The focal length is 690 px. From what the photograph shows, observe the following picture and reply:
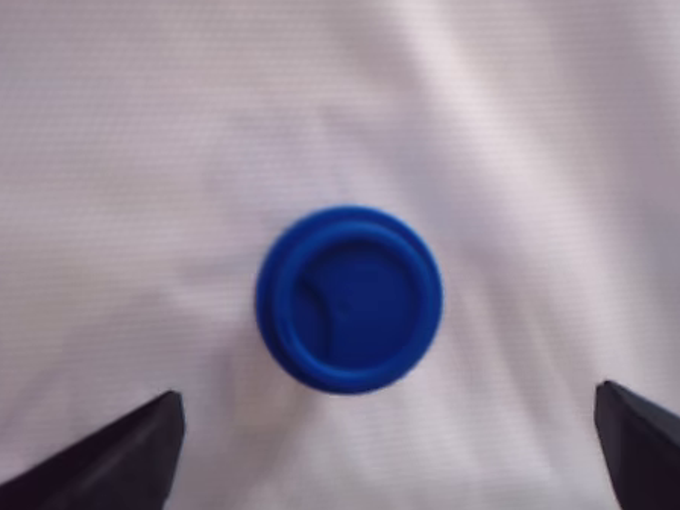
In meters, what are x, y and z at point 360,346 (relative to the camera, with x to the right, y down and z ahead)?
(0.004, 0.019, 0.139)

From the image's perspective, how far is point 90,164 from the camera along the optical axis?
0.517ft

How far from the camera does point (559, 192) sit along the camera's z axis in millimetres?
180

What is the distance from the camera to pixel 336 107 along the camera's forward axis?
0.17 metres

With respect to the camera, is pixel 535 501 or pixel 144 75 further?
pixel 535 501

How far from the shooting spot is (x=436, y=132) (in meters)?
0.17

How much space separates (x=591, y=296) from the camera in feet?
0.61

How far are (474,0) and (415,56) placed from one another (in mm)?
20

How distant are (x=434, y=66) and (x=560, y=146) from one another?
4.0 centimetres

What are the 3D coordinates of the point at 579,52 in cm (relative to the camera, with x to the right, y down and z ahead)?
(6.1, -5.2, 17.5)

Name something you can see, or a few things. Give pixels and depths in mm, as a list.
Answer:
- white cloth (551, 82): 176 mm

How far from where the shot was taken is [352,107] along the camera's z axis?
0.17m

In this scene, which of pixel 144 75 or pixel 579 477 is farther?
pixel 579 477

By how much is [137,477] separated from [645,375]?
14.4 cm

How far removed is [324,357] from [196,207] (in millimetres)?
51

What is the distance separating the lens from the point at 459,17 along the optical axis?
0.552 feet

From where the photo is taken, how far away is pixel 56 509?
91 mm

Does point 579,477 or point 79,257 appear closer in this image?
point 79,257
